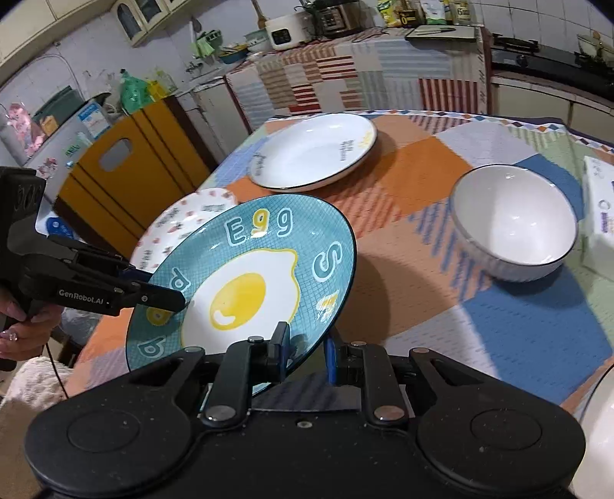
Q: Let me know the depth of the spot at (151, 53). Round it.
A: About 1.68 metres.
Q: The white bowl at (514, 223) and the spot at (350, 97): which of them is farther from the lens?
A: The spot at (350, 97).
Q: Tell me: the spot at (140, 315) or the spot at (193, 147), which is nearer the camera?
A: The spot at (140, 315).
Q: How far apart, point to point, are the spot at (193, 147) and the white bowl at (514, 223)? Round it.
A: About 0.71 metres.
